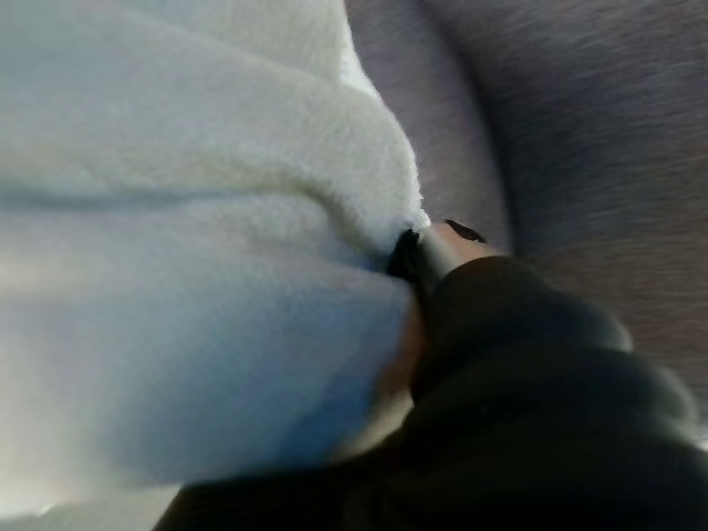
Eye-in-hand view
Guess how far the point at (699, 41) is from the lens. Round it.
About 52 cm.
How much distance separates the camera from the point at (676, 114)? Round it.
About 55 cm.
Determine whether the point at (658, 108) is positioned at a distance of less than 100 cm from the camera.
Yes.
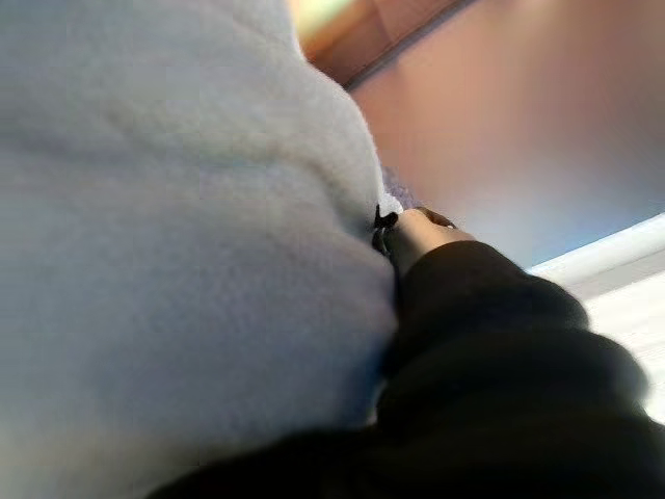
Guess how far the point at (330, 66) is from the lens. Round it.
About 96 cm.
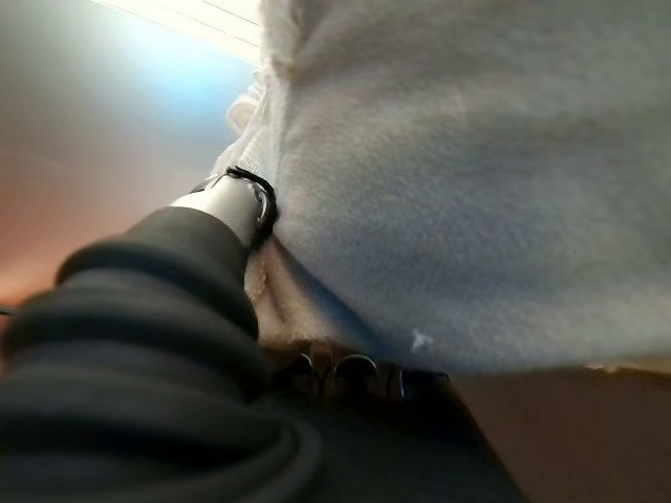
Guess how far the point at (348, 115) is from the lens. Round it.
About 8 cm.
